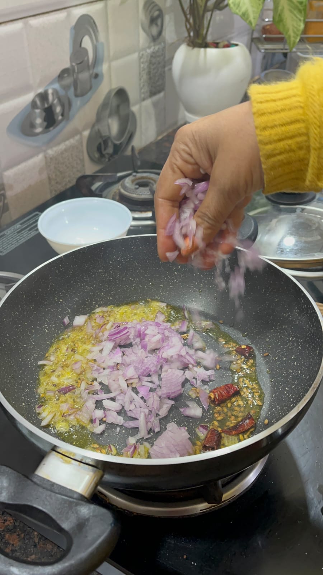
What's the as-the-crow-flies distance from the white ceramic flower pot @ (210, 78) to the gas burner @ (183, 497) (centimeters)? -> Roughly 64.4 cm.
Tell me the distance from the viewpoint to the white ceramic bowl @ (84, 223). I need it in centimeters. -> Estimated at 76.9 cm.
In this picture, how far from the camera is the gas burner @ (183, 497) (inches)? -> 20.2 in.
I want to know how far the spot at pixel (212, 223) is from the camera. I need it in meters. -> Looks like 0.555 m.
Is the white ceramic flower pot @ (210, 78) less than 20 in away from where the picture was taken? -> No
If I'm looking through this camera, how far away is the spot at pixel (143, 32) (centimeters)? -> 92.9 cm.
